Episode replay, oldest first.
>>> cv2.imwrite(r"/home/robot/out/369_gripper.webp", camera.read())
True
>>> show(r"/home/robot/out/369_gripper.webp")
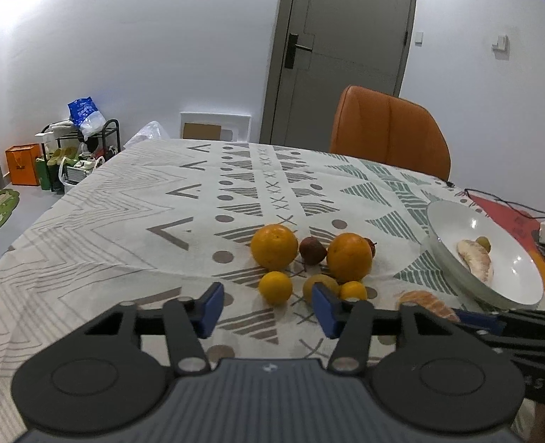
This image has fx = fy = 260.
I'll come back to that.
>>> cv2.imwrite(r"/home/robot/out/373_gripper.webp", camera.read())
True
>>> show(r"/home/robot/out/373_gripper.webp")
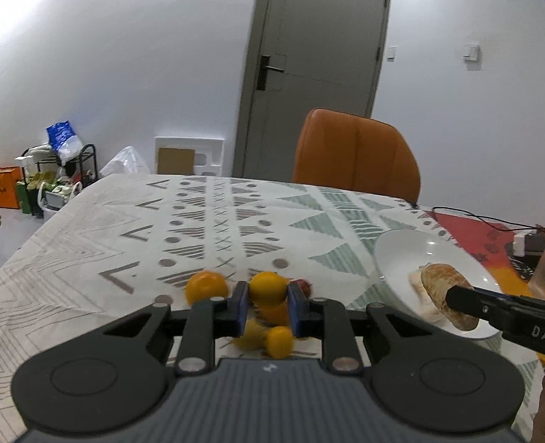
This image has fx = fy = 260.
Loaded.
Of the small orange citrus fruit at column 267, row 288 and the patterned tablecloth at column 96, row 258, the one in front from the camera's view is the small orange citrus fruit.
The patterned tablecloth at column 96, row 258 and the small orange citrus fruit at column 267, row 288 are twenty-three centimetres apart.
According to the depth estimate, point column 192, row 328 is eight centimetres from the camera.
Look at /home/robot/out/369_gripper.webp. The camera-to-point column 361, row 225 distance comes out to thirty centimetres.
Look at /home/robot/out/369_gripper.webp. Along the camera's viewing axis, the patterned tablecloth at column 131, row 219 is twenty-five centimetres out.
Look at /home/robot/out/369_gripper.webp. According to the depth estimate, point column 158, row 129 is one hundred forty-four centimetres from the camera.
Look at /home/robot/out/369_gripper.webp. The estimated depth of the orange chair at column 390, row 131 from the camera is seventy-seven centimetres.
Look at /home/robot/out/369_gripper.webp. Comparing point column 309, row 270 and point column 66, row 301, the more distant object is point column 309, row 270.
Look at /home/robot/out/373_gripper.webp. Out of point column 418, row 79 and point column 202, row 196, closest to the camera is point column 202, row 196.
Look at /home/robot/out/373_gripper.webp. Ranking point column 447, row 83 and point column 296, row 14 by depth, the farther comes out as point column 296, row 14.
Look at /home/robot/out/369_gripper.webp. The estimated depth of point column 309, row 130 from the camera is one hundred sixty-eight centimetres.
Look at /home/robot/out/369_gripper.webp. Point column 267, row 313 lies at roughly nineteen centimetres from the camera.
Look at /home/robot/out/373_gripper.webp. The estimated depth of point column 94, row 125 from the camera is one hundred forty-three centimetres.
